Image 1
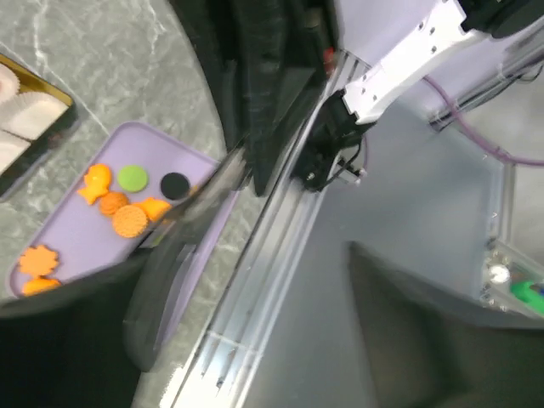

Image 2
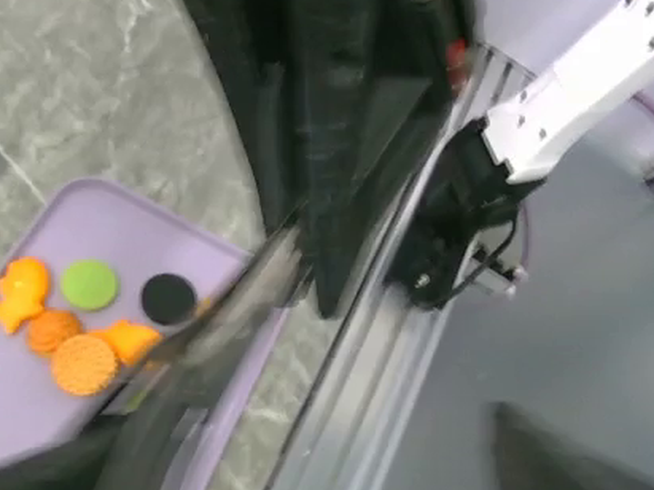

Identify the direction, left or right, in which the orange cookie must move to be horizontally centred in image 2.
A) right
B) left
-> A
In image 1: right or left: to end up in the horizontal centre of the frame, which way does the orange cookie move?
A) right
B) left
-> A
